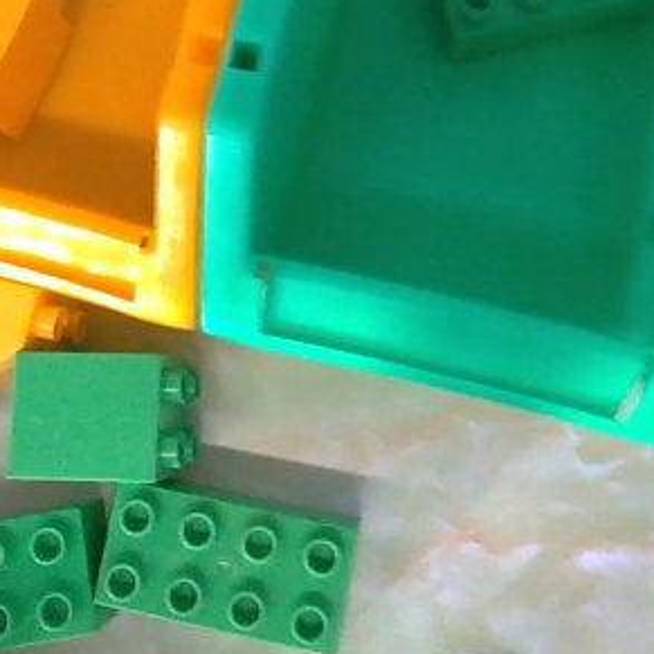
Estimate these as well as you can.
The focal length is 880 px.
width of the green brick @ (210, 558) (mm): 31
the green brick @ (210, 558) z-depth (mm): 221
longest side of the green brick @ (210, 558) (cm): 6.2
